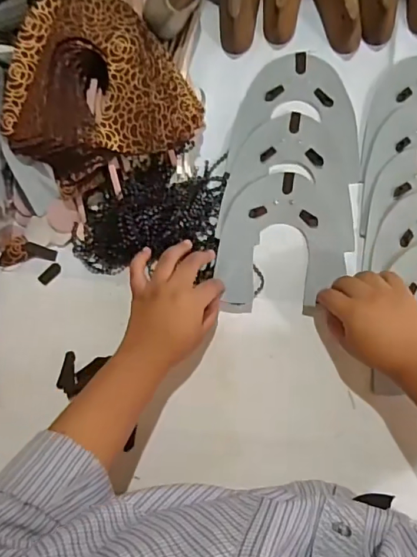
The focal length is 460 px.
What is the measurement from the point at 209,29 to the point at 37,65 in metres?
0.22

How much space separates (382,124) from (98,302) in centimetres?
38.7

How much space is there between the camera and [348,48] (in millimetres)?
572

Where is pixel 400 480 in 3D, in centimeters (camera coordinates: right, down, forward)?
(19.6, 20.6, 44.3)

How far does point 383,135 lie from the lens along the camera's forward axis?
1.802 feet

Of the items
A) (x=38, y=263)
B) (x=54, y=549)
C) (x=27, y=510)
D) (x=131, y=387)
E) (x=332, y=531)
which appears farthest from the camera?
(x=38, y=263)

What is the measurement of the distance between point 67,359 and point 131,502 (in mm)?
254

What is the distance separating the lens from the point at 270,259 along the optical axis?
20.46 inches

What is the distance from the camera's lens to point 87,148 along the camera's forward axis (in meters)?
0.50

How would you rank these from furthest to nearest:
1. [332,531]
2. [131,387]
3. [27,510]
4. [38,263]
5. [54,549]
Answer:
[38,263], [131,387], [27,510], [332,531], [54,549]

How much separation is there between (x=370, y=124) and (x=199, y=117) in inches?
7.89

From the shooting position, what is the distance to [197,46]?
606 mm

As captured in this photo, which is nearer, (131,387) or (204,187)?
(131,387)

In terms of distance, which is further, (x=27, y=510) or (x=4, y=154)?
(x=4, y=154)

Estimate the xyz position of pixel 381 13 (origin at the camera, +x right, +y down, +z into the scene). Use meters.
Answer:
(0.200, -0.300, 0.557)

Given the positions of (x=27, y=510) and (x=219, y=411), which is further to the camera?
(x=219, y=411)

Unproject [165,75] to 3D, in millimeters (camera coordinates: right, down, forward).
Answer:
(-43, -206, 507)

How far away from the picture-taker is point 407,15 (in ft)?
1.93

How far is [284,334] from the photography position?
497mm

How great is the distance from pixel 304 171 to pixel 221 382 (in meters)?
0.26

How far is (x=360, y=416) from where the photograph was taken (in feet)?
1.52

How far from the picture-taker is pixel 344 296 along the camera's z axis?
17.28 inches

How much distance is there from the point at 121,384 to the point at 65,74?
32.5cm
